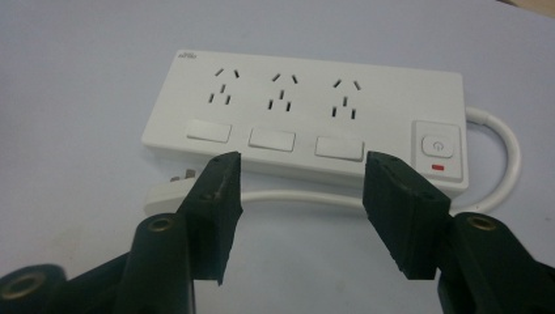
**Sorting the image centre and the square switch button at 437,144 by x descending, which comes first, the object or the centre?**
The object

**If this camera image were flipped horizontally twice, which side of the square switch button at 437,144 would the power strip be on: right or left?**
Left

